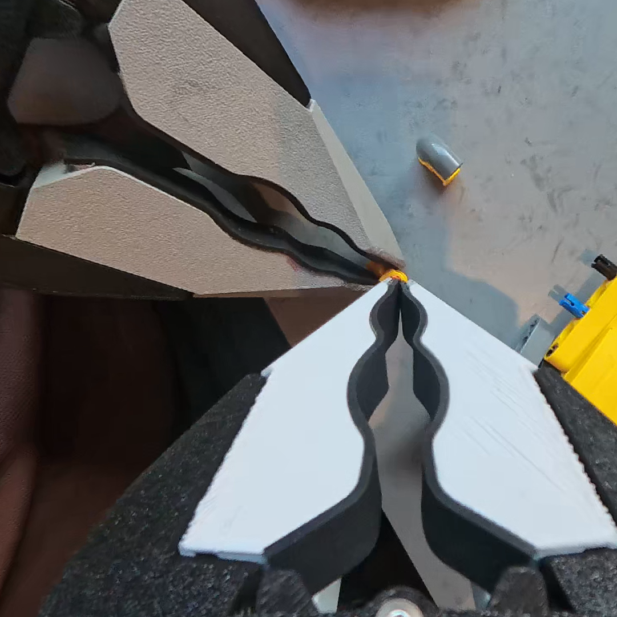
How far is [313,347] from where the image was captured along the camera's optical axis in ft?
0.347

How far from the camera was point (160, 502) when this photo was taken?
0.075m

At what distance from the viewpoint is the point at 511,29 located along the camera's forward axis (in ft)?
0.478

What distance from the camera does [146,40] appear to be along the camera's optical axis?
0.348ft

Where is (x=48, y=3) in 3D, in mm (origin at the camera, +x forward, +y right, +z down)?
(100, -45, -55)

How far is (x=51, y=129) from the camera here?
13.1 centimetres

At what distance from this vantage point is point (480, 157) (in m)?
0.153

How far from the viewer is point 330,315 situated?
0.581 feet

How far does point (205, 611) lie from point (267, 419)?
34 mm

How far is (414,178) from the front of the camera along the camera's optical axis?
161 mm

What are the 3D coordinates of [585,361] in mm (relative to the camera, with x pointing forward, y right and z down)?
(130, 89, 17)

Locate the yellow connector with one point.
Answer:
(392,275)
